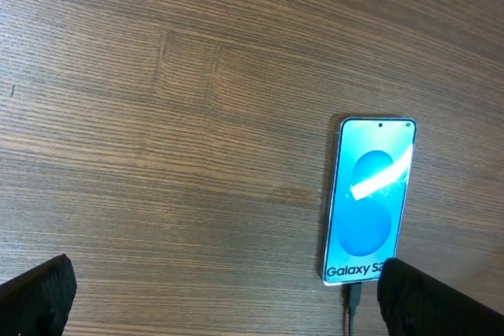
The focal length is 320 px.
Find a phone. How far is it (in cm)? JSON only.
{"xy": [377, 138], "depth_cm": 25.1}
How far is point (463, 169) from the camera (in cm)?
28.9
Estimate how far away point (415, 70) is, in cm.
25.5
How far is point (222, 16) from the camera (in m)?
0.21
